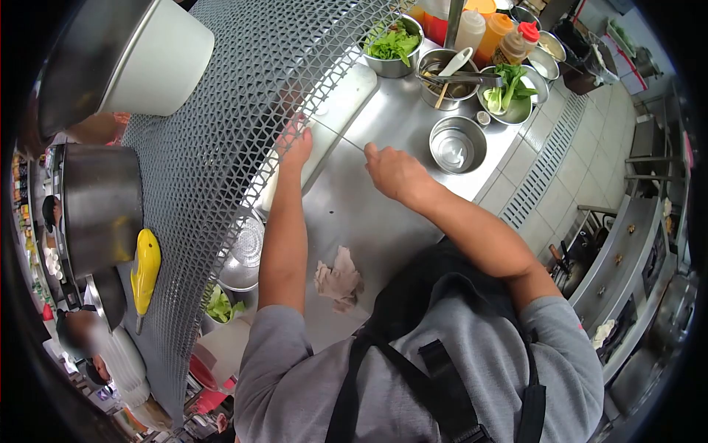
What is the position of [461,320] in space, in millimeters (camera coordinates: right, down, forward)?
(120, 118, 227)

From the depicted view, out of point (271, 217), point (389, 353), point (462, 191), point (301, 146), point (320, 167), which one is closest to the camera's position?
point (389, 353)

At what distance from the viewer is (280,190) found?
1.392 feet

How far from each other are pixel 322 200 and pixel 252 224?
0.206 metres

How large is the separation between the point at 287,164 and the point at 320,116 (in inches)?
6.48

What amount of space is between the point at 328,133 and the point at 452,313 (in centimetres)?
46.3

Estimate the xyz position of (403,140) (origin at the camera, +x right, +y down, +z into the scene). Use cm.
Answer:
(10.5, -18.1, 50.0)

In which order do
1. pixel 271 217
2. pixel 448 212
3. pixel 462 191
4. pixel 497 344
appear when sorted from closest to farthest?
pixel 497 344 < pixel 448 212 < pixel 271 217 < pixel 462 191

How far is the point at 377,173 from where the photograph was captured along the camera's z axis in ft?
1.106

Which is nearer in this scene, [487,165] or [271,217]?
[271,217]

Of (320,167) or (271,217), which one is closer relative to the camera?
(271,217)

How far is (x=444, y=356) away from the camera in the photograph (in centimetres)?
17.6

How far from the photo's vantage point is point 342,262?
0.548 meters

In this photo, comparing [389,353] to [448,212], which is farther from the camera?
[448,212]

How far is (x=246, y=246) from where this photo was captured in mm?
573

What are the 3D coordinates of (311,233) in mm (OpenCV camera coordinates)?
(-123, 38, 586)

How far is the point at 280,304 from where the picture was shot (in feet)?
0.981

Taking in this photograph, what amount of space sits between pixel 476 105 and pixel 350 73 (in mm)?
326

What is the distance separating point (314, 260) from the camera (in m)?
0.583

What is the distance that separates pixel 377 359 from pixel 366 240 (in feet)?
1.189

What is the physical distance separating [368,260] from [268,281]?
0.946ft

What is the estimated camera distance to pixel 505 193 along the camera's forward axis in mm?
1204

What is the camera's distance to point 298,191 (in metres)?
0.430
